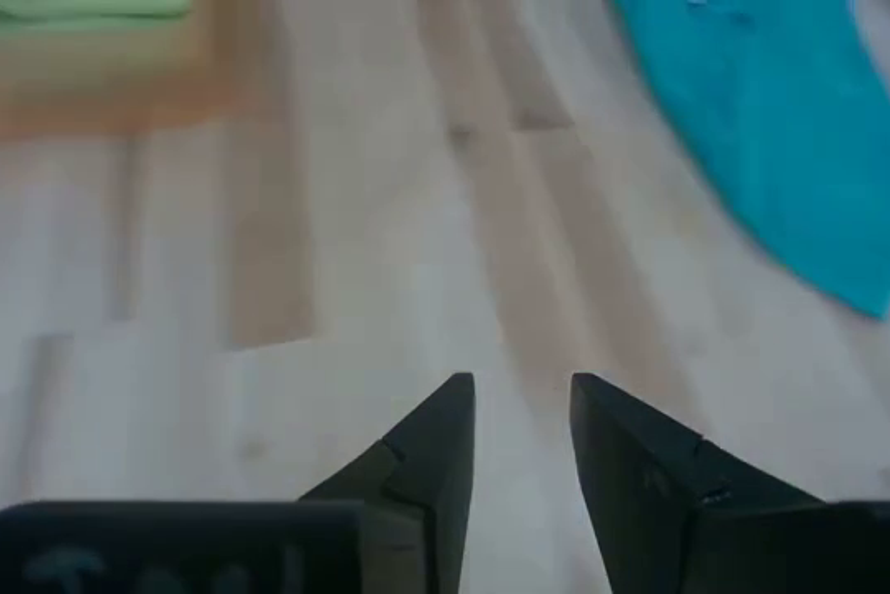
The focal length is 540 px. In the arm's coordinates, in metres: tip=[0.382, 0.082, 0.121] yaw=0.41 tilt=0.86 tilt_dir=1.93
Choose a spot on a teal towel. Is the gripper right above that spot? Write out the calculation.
Teal towel: at (785, 134)
Spot straight below the gripper: (479, 495)
Error right in the image ≈ 0.198 m
Error up in the image ≈ 0.222 m
Image right, in the arm's axes = (cos(yaw), sin(yaw)) = (cos(0.41), sin(0.41)) = (0.917, 0.399)
Image up, in the arm's axes = (-sin(yaw), cos(yaw)) = (-0.399, 0.917)
Move = error right × image right + error up × image up = 0.198 × (0.917, 0.399) + 0.222 × (-0.399, 0.917) = (0.093, 0.283) m
Goal = tip + move = (0.382, 0.082) + (0.093, 0.283) = (0.475, 0.365) m
Distance to move = √(0.093² + 0.283²) = 0.298 m
Lined up (within 0.02 m)? 0.298 ≥ 0.02, so no
